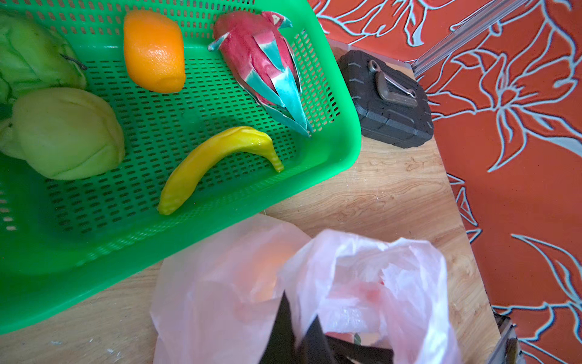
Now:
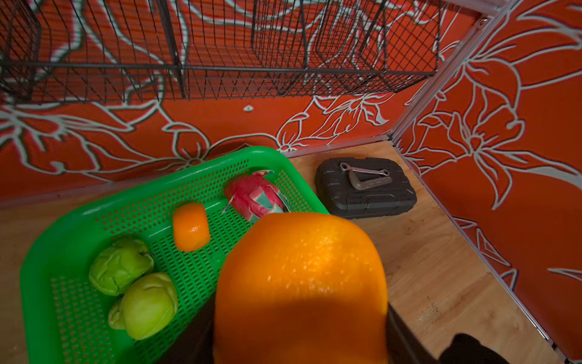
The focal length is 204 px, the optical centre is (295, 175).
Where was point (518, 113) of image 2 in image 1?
[576, 71]
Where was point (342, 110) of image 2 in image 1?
out of view
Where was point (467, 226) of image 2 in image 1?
[454, 183]
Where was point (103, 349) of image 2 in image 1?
out of view
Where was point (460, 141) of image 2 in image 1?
[491, 91]
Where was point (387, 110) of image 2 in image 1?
[430, 26]
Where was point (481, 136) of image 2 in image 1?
[518, 91]
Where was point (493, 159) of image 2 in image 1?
[517, 118]
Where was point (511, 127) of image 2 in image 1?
[558, 85]
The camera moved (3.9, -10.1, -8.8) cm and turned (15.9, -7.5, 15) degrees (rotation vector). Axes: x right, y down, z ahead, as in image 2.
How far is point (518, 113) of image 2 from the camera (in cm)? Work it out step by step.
Match in image 1: (576, 71)
Lens distortion: small, but non-square pixels can throw off triangulation
Depth by eye ≈ 49.8 cm
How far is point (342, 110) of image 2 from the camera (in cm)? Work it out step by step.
Match in image 1: out of view, so can't triangulate
Depth by eye ≈ 56.4 cm
